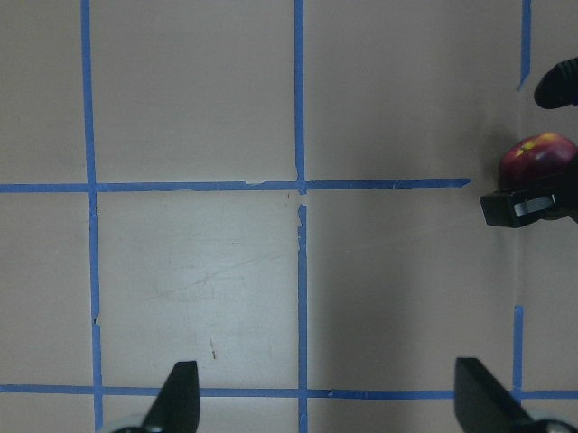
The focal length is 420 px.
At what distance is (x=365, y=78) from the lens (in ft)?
1.499

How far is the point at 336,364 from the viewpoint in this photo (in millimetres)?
476

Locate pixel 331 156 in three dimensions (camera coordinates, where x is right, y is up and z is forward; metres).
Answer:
(0.045, 0.068, 0.463)

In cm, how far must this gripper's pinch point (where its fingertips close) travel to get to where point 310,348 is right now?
32.9

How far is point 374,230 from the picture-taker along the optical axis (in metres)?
0.466

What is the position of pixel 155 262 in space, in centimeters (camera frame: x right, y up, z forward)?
(-15.5, -5.0, 47.9)

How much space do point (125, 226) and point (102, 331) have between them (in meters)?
0.126

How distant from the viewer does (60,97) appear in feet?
1.548

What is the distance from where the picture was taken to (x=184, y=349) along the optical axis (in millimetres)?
483

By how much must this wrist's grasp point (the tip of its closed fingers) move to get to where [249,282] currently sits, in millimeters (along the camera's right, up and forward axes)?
(-60, -16, 315)

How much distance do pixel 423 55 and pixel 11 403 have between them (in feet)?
2.041

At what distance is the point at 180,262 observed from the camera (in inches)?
18.79

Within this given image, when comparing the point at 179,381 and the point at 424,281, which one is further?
the point at 424,281

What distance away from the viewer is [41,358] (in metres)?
0.491

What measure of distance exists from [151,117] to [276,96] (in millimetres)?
142

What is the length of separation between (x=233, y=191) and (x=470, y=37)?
306 mm

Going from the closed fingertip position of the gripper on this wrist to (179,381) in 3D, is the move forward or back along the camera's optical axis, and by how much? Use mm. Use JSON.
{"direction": "back", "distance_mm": 30}

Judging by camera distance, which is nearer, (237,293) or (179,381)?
(179,381)

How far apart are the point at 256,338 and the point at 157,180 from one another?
0.694ft

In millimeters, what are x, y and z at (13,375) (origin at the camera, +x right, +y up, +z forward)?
(-329, -187, 494)

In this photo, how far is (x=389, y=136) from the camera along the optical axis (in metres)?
0.459

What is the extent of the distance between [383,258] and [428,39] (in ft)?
0.798

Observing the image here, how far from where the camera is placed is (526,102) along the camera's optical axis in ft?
1.479

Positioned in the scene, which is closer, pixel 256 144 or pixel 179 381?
pixel 179 381

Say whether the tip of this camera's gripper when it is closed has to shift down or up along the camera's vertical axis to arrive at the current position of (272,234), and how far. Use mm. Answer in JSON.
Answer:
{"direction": "up", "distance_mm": 39}
